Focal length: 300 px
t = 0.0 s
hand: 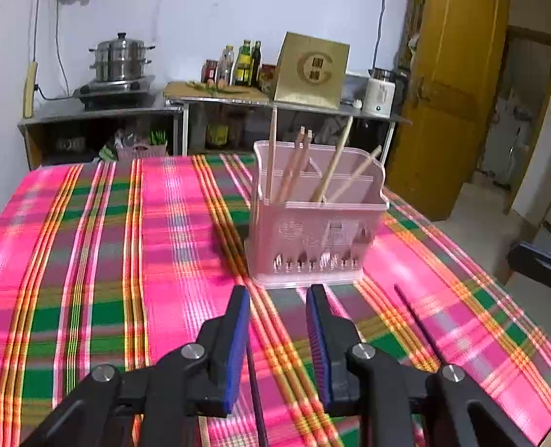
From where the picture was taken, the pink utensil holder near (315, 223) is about 30.8 cm away.
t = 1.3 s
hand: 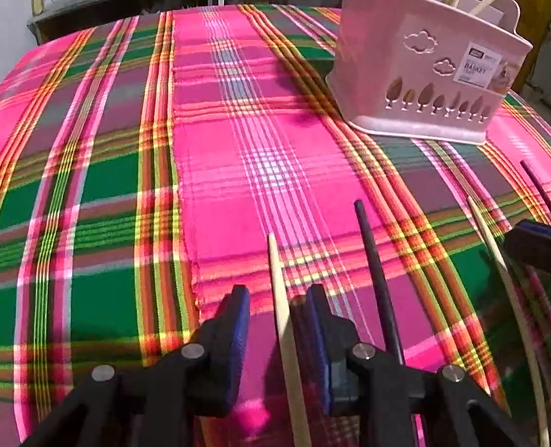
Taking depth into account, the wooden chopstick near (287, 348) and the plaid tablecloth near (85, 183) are 15.0 cm apart.
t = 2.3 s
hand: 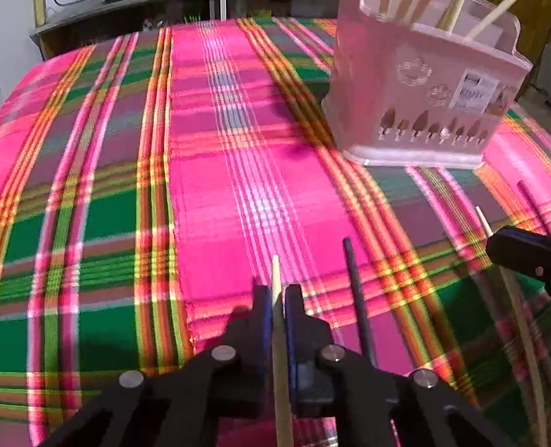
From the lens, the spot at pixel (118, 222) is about 16.9 cm away.
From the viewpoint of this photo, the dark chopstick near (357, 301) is 14.9 cm away.
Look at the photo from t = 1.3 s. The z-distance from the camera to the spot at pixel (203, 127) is 19.3 cm.
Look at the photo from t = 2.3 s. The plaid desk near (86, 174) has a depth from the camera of 19.2 cm.
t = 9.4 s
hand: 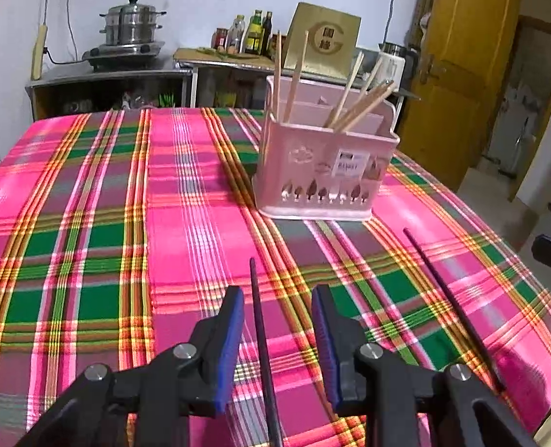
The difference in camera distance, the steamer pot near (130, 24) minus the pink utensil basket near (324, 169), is 63.0 cm.
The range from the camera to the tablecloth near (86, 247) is 24.6 cm.
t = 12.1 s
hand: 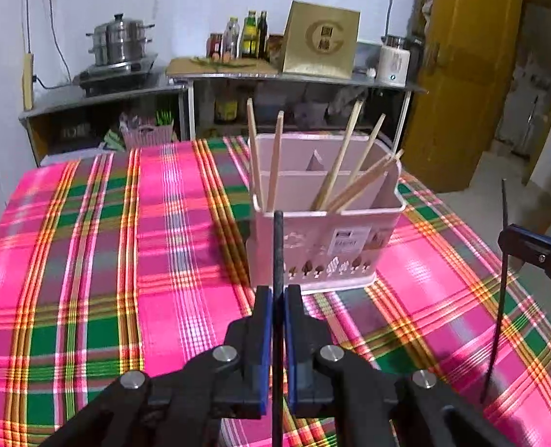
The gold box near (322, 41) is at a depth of 101.8 cm.
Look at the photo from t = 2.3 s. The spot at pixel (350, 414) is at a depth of 5.7 cm.
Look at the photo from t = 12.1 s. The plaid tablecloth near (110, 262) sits 32.4 cm from the camera.
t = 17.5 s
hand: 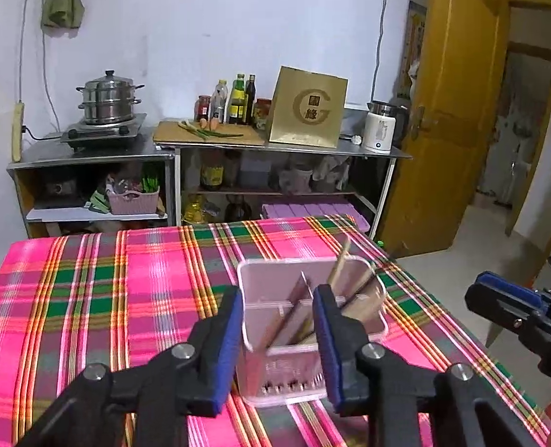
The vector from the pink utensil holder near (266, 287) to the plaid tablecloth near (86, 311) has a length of 27.9 cm.
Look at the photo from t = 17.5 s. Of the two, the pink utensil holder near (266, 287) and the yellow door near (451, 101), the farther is the yellow door.
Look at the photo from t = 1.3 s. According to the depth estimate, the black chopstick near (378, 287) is 13.6 cm from the camera.
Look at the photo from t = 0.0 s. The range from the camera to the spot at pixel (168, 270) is 33.8 cm.
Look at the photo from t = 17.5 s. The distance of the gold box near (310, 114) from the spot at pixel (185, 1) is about 87.0 cm.
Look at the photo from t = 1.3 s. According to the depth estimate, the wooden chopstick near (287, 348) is 11.6 cm from the camera.
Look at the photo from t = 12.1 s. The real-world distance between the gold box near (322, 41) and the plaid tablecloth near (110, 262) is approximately 110.6 cm.
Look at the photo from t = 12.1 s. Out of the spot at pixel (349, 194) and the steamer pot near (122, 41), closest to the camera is the spot at pixel (349, 194).
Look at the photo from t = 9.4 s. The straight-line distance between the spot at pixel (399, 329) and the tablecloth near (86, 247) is 30.1 cm.
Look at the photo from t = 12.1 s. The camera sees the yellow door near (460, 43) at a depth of 116.4 cm.
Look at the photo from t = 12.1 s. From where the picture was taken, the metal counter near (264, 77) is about 104.7 cm away.
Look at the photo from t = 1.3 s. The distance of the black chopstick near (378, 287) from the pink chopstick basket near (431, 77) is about 15.0 cm.
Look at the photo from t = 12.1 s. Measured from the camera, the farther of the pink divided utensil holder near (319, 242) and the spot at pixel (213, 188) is the spot at pixel (213, 188).
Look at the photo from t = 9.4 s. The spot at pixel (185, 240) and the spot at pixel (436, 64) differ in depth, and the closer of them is the spot at pixel (185, 240).
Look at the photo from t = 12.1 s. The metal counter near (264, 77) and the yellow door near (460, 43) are 112.4 cm apart.
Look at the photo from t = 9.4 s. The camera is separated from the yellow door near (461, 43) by 123.7 cm.
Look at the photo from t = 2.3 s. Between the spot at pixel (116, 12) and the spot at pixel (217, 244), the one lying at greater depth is the spot at pixel (116, 12).
